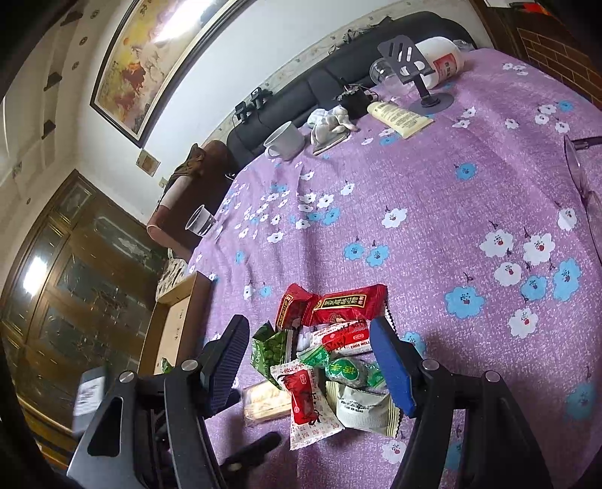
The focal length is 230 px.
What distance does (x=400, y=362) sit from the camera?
78mm

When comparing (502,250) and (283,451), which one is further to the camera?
(283,451)

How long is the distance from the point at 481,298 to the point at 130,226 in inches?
149.24

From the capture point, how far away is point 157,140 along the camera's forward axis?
1.756m

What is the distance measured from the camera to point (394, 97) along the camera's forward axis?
1.132 ft

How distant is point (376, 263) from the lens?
19.9cm

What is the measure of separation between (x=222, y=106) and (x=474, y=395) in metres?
2.054

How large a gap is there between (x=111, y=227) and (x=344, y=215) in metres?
3.592

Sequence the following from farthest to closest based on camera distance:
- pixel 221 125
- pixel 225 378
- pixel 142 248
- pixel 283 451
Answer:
pixel 142 248, pixel 221 125, pixel 283 451, pixel 225 378

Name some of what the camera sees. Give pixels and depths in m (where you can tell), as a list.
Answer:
- phone stand (414, 68)
- cream tube (399, 117): 0.271 m
- white cup (286, 141): 0.462 m
- clear plastic cup (201, 222)
- black sofa (339, 64): 0.984 m

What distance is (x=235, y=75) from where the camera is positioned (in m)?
1.257

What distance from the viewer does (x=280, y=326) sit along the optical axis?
0.207 metres

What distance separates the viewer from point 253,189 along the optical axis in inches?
21.78

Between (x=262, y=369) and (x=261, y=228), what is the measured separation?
0.241 metres

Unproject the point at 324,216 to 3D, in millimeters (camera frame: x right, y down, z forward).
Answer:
(22, -53, 288)

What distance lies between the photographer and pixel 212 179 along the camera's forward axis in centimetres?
155.9

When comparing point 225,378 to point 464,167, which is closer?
point 225,378

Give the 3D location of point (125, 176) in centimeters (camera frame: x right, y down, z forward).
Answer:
(-236.1, -107.4, 217.2)
